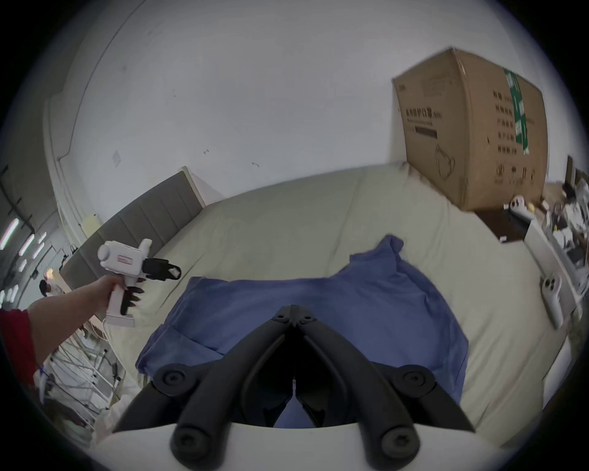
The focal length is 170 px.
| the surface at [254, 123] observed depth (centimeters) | 89.7 |
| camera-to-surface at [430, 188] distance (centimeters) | 52.2 |
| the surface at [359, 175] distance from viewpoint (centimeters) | 79.6 |
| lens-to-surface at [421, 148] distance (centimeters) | 58.9 |
